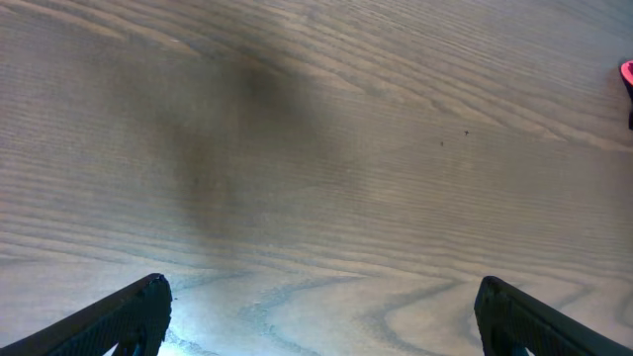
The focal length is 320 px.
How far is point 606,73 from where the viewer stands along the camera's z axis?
0.460 metres

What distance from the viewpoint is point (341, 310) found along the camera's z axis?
28.8 centimetres

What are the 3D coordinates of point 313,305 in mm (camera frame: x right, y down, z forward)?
(-5, 111, 281)

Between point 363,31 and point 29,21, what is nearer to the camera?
point 29,21

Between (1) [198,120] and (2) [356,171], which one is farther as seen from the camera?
(2) [356,171]

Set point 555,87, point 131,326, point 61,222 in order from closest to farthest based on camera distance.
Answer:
point 131,326
point 61,222
point 555,87

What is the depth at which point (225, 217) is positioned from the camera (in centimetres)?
27.0

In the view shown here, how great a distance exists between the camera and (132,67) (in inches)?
10.43

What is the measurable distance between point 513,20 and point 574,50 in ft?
0.361

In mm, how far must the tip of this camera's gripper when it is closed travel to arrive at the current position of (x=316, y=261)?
197

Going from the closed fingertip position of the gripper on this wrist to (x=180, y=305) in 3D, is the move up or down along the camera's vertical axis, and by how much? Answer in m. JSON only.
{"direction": "down", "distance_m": 0.065}

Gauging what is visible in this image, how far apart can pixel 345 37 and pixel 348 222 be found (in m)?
0.192

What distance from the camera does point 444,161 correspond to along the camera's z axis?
1.140 ft

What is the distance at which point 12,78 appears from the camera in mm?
238

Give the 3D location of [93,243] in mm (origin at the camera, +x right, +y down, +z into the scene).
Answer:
(-168, 49, 238)

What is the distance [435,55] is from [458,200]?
16.6cm

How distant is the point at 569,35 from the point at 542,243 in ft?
0.991

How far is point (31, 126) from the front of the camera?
0.237 meters

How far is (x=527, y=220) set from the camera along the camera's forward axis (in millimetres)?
371

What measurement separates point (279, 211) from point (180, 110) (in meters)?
0.120

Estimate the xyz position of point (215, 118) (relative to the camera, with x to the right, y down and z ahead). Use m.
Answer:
(-0.090, -0.053, 0.280)

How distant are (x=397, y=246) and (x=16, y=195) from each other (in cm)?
31.1

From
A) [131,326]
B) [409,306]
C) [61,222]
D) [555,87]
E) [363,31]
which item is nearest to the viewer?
[131,326]

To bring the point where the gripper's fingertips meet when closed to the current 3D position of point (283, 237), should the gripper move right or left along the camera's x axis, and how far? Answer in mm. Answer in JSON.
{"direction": "left", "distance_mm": 30}

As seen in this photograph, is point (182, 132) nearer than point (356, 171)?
Yes

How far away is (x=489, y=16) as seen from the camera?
0.404 meters

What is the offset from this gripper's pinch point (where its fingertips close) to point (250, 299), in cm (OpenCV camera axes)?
(-5.6, 6.6, 17.1)
